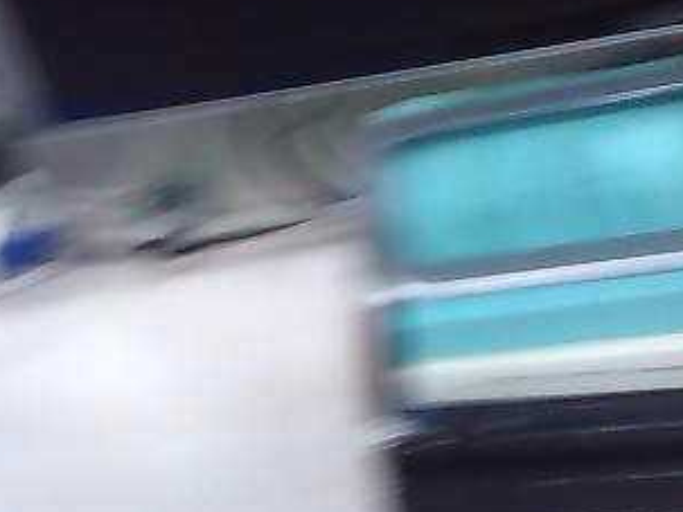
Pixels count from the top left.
What's the depth of pixel 571,143 in this frame?
(A) 508 mm (B) 150 mm (C) 276 mm
Answer: A
Range to pixel 395,445?
(A) 219 mm (B) 907 mm (C) 107 mm (D) 445 mm
Answer: D
Could you estimate how far pixel 422,122 is from the camera?
(A) 536 mm (B) 330 mm (C) 203 mm
Answer: A
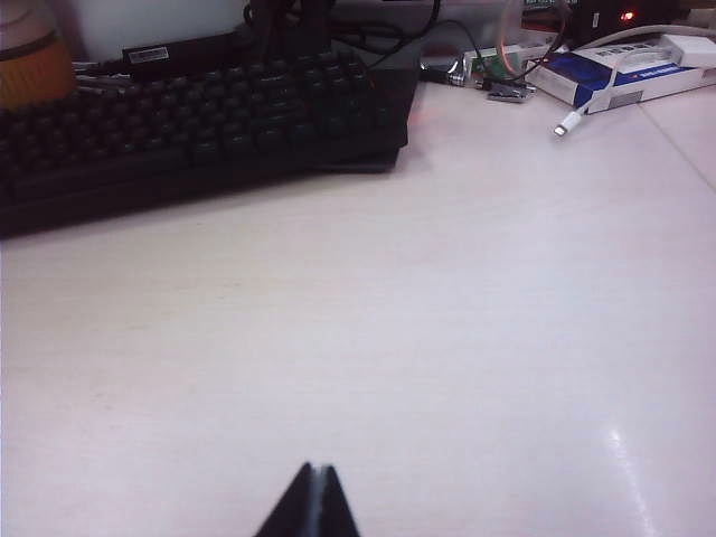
What's the depth of pixel 283,156 in this frame?
(A) 373 mm (B) 664 mm (C) 1183 mm
Answer: A
Range to pixel 182,361?
(A) 398 mm (B) 265 mm
Answer: B
Could you estimate how far pixel 620,444 is from the camera?
(A) 219 mm (B) 104 mm (C) 459 mm (D) 50 mm
Answer: A
